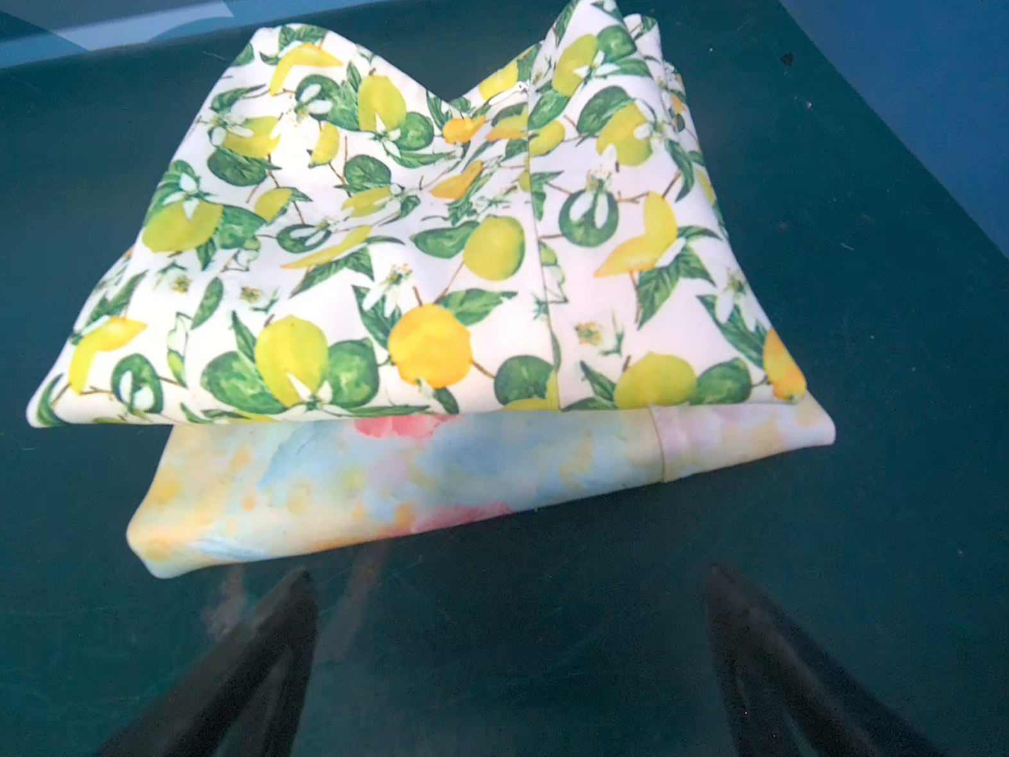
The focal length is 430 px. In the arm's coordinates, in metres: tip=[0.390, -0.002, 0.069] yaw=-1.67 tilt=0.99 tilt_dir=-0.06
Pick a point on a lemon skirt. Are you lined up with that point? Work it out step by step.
Lemon skirt: at (415, 256)
Spot straight below the gripper: (507, 613)
Offset right in the picture ≈ -0.026 m
Offset up in the picture ≈ 0.090 m
Picture right, in the arm's axes = (cos(yaw), sin(yaw)) = (cos(-1.67), sin(-1.67)) = (-0.099, -0.995)
Picture up, in the arm's axes = (-sin(yaw), cos(yaw)) = (0.995, -0.099)
Move = offset right × picture right + offset up × picture up = -0.026 × (-0.099, -0.995) + 0.090 × (0.995, -0.099) = (0.092, 0.017) m
Goal = tip + move = (0.390, -0.002) + (0.092, 0.017) = (0.482, 0.015) m
Distance to move = √(0.092² + 0.017²) = 0.094 m
Lined up (within 0.02 m)? 0.094 ≥ 0.02, so no
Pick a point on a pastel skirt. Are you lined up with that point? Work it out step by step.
Pastel skirt: at (415, 480)
Spot straight below the gripper: (507, 613)
Offset right in the picture ≈ -0.027 m
Offset up in the picture ≈ 0.033 m
Picture right, in the arm's axes = (cos(yaw), sin(yaw)) = (cos(-1.67), sin(-1.67)) = (-0.099, -0.995)
Picture up, in the arm's axes = (-sin(yaw), cos(yaw)) = (0.995, -0.099)
Move = offset right × picture right + offset up × picture up = -0.027 × (-0.099, -0.995) + 0.033 × (0.995, -0.099) = (0.036, 0.024) m
Goal = tip + move = (0.390, -0.002) + (0.036, 0.024) = (0.426, 0.022) m
Distance to move = √(0.036² + 0.024²) = 0.043 m
Lined up (within 0.02 m)? 0.043 ≥ 0.02, so no
